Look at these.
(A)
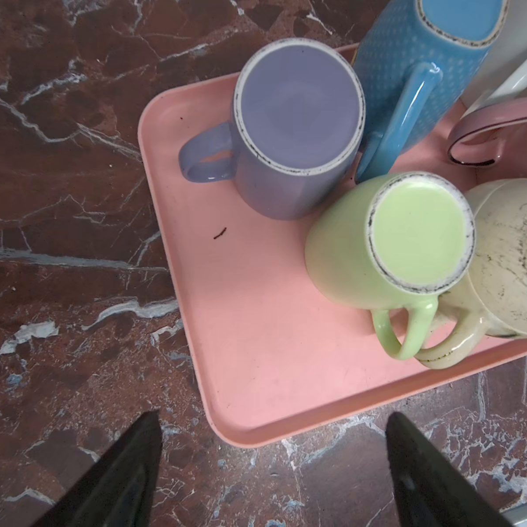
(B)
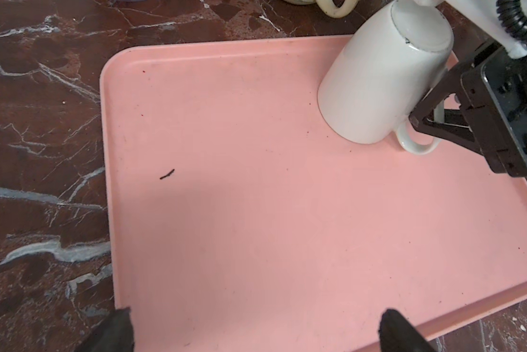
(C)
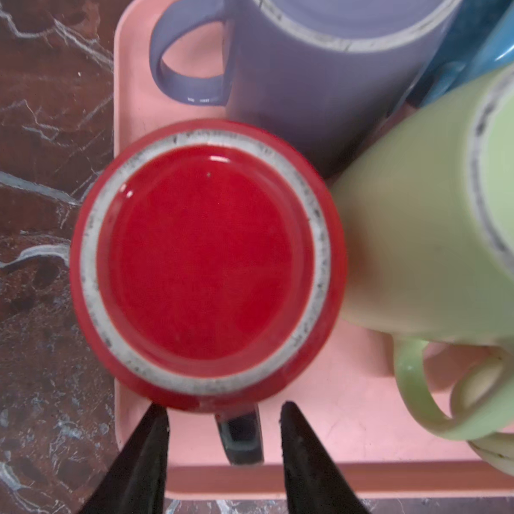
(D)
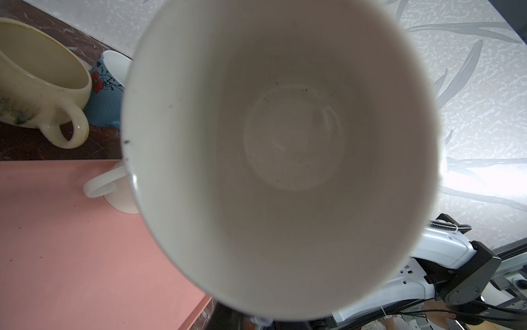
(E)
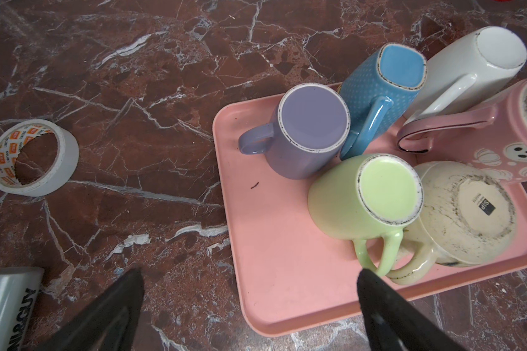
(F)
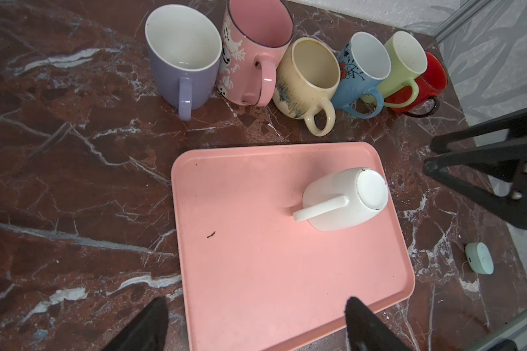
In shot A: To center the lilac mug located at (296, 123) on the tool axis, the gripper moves 1.2 cm to the right and 7.9 cm up.
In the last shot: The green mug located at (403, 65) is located 44.4 cm from the end effector's fingertips.
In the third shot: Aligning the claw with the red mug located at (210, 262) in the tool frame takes 0.4 cm to the left and 4.9 cm up.
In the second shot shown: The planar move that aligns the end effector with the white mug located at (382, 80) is 9.8 cm to the right and 2.0 cm up.
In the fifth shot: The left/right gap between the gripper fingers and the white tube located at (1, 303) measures 24.7 cm to the left.
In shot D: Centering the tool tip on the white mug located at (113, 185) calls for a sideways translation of 20.9 cm to the left.
